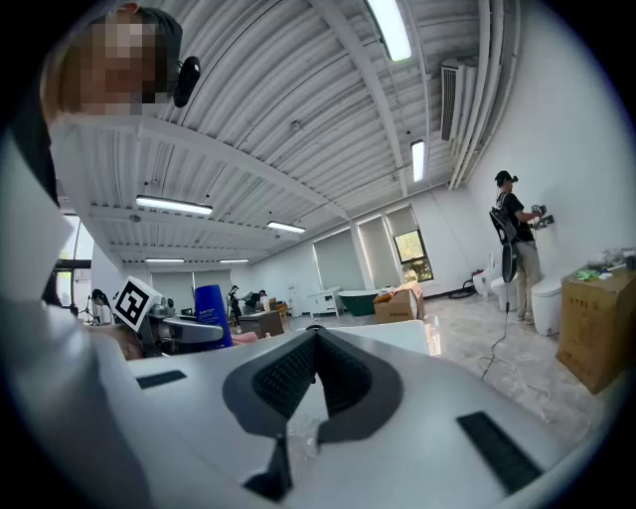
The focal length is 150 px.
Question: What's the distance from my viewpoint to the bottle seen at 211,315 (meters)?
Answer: 0.224 m, roughly.

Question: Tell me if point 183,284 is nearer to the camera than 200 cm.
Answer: no

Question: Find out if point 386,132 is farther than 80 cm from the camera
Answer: yes

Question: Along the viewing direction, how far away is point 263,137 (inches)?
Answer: Roughly 60.6 in from the viewpoint.

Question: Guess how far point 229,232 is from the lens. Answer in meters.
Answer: Close to 3.338 m.

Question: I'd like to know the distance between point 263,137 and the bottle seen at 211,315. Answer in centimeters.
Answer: The distance is about 213.1 cm.

